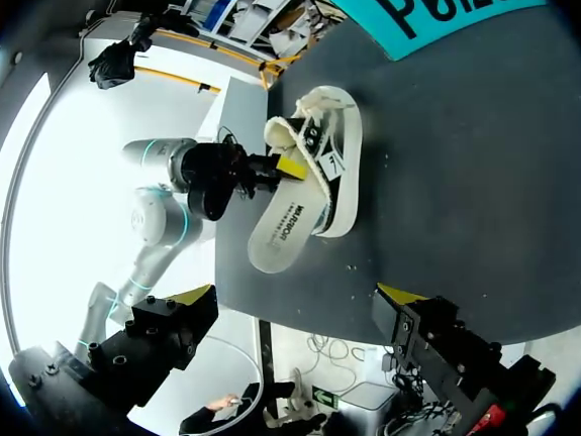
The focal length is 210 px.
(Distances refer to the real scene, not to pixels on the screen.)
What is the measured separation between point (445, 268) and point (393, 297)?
0.153 metres

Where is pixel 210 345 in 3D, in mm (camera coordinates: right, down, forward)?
(-659, 1046, 1434)

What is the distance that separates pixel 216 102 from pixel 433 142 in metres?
0.678

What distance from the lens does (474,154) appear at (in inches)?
6.29

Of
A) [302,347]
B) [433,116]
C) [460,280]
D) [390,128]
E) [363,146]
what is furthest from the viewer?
[302,347]

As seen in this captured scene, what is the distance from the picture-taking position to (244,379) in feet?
4.896

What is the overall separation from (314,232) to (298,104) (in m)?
0.189

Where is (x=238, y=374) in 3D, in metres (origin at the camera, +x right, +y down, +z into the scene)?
(-0.469, 1.401, 1.485)

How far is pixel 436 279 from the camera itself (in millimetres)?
187

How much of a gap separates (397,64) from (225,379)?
2.163 metres

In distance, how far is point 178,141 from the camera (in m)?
0.301

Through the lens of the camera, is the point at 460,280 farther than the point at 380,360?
No

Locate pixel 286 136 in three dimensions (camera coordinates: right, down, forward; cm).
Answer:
(-0.6, -11.7, 29.1)

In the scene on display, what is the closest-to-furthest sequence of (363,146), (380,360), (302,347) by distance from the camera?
1. (363,146)
2. (380,360)
3. (302,347)

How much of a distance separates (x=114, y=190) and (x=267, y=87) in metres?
1.716

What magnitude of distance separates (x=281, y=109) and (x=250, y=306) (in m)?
0.523

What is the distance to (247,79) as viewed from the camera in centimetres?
194.9

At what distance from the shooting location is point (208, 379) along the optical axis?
4.344 feet

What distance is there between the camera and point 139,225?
291mm

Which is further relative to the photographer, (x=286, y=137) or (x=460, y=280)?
(x=286, y=137)

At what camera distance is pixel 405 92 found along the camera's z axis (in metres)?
0.234

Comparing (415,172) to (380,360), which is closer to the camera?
(415,172)

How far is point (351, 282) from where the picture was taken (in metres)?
0.281
